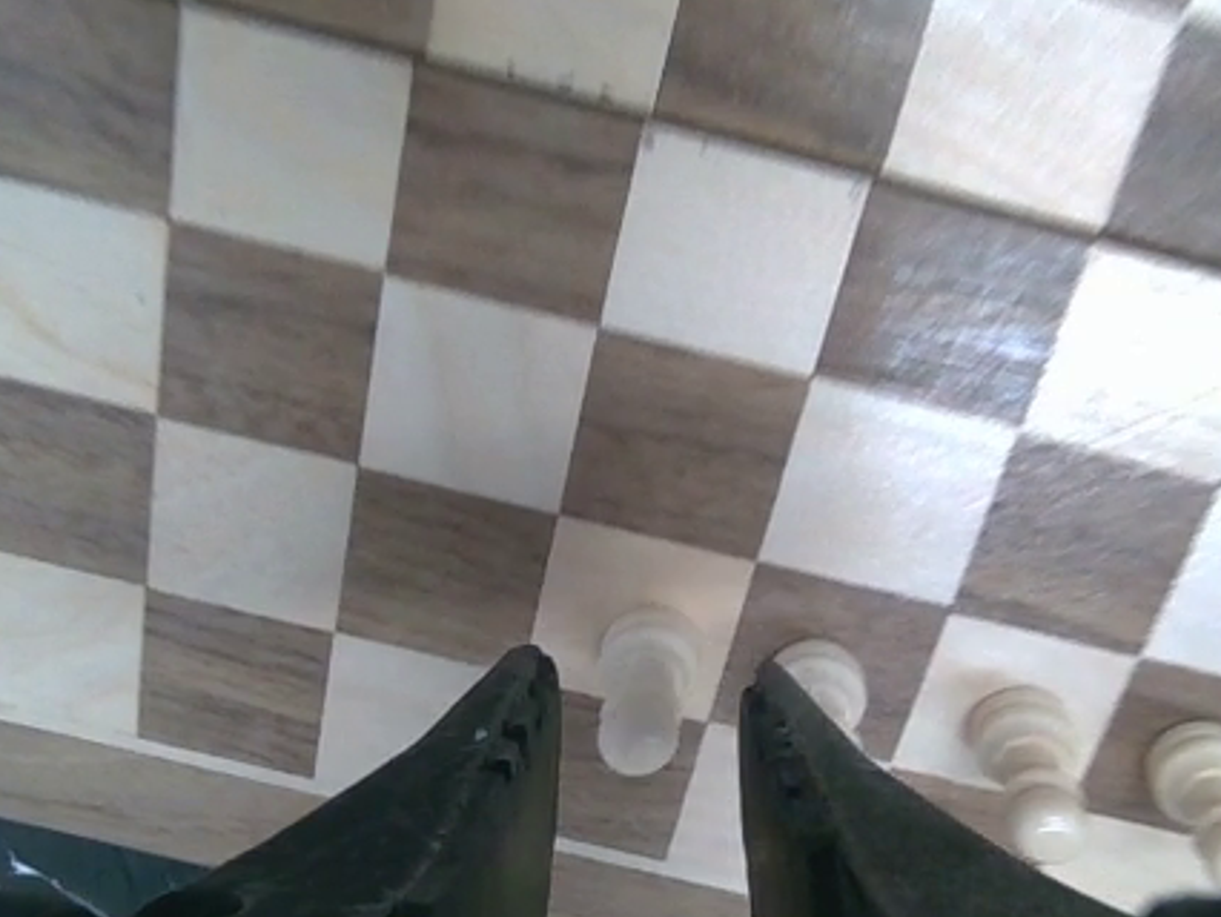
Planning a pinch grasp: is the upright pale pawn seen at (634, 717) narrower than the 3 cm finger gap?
yes

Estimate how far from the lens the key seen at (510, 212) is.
This image doesn't seem to have a key in it.

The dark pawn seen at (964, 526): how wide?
I can't spot any dark pawn.

